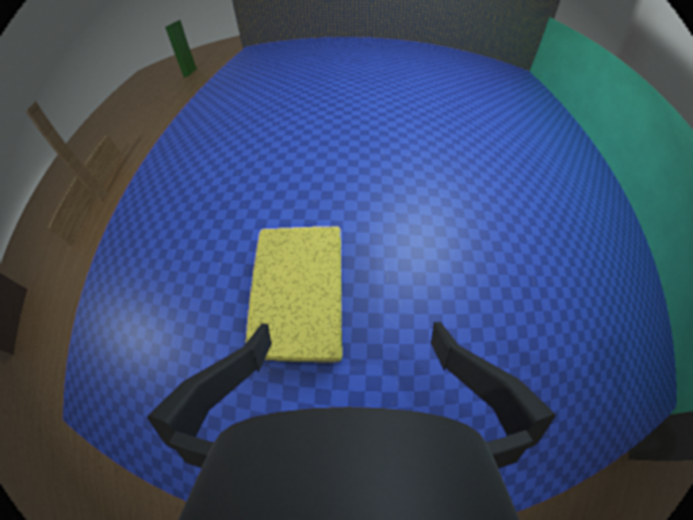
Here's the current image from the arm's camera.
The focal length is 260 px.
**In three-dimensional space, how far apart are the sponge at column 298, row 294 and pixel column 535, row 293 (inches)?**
9.1

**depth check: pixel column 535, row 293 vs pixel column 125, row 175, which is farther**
pixel column 125, row 175

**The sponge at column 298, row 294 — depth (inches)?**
7.4

